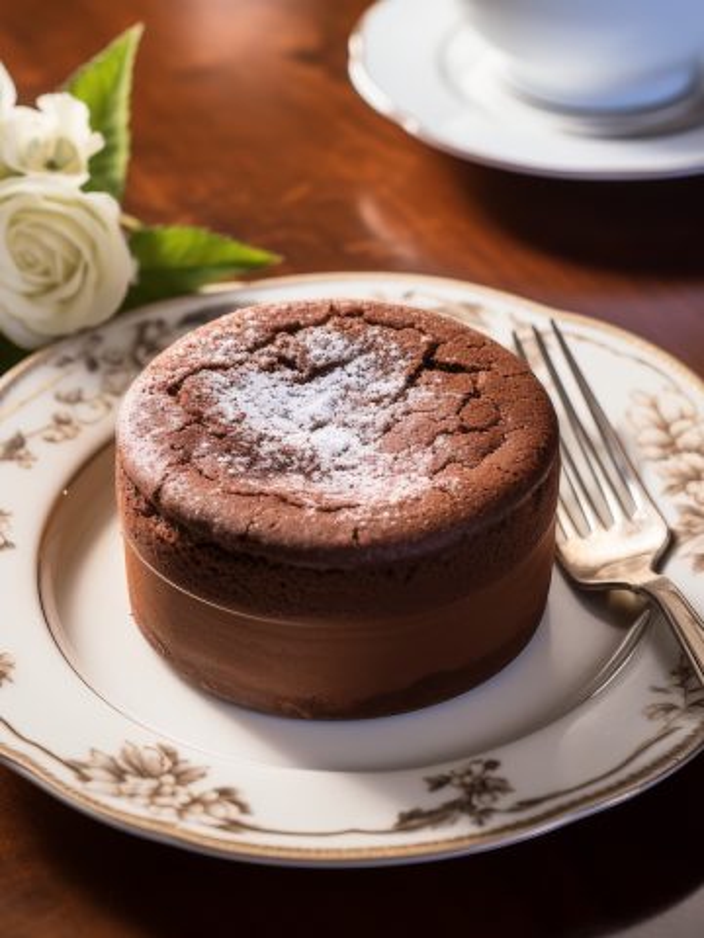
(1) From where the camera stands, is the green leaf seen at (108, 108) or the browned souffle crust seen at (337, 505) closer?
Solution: browned souffle crust
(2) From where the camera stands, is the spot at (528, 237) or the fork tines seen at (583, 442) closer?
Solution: fork tines seen at (583, 442)
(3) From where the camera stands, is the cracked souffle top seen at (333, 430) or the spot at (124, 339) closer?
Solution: cracked souffle top seen at (333, 430)
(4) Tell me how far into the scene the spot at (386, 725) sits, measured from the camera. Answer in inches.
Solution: 18.8
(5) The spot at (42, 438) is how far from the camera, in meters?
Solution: 0.542
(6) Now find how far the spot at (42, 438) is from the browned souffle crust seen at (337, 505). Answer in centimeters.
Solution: 10.7
